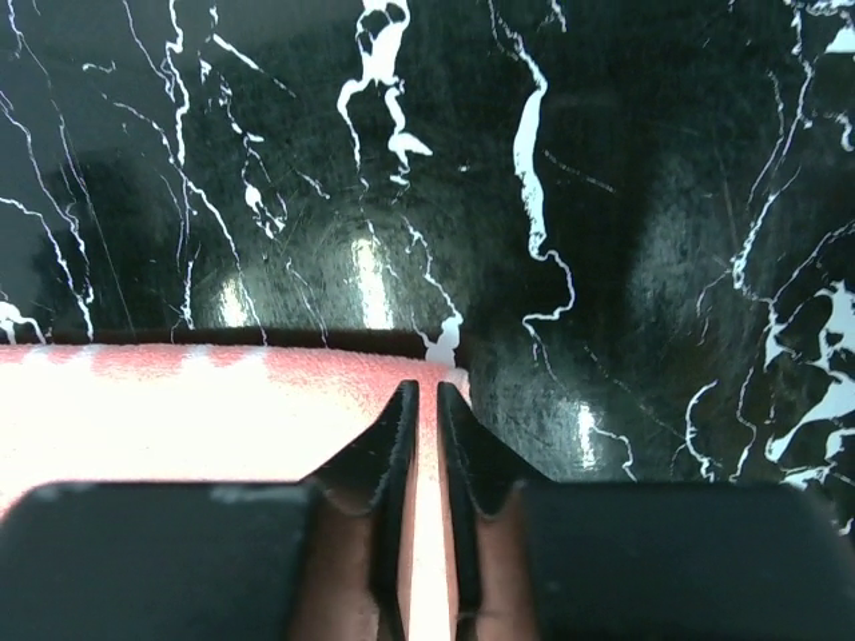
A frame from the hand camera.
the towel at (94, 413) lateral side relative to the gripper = left
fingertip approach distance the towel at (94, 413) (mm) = 33
